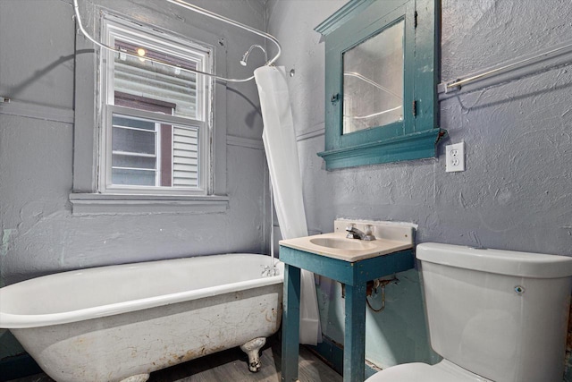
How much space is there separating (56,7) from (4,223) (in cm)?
132

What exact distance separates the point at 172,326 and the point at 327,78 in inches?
64.6

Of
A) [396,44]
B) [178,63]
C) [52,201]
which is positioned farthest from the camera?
[178,63]

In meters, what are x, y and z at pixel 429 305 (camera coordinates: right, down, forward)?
(0.55, 0.44, 1.07)

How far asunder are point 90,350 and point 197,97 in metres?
1.82

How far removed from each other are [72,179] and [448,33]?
2173 mm

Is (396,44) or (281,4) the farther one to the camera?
(281,4)

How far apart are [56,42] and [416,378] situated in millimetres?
2499

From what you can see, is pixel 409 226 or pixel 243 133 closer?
pixel 409 226

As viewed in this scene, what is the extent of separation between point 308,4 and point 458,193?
5.51 feet

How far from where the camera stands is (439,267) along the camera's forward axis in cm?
103

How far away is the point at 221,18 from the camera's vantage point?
170cm

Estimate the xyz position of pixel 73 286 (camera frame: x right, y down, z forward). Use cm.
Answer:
(-122, 55, 160)

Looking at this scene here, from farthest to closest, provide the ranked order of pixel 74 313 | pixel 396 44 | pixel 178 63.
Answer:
pixel 178 63
pixel 396 44
pixel 74 313

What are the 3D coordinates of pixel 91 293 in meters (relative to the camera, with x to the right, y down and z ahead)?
(-1.16, 0.61, 1.65)

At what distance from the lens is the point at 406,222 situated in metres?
1.34

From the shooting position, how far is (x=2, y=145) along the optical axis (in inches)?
60.6

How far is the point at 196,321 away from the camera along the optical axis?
53.2 inches

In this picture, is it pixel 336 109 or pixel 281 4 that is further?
pixel 281 4

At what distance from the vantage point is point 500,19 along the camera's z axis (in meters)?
1.03

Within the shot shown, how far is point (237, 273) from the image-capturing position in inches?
83.0

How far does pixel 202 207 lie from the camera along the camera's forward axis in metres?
2.17

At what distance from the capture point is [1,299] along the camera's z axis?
126 cm
